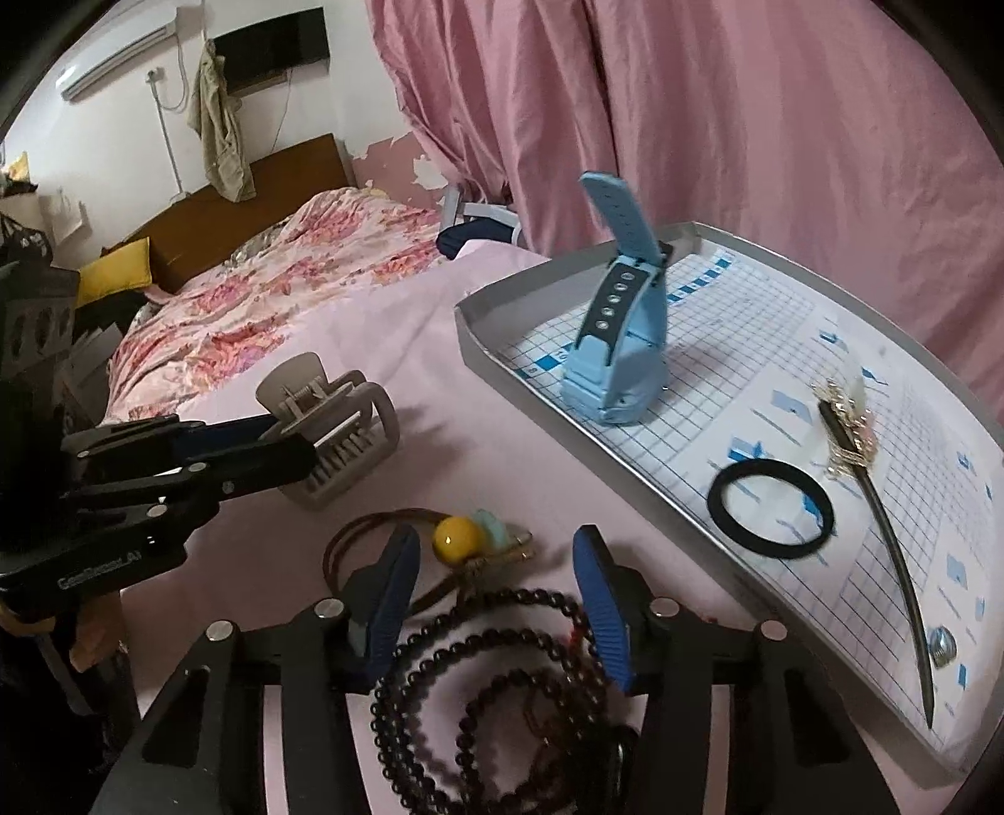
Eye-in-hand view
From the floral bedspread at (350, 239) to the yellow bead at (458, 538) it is 1.492 m.
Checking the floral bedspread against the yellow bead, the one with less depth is the yellow bead.
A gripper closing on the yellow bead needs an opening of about 0.017 m.
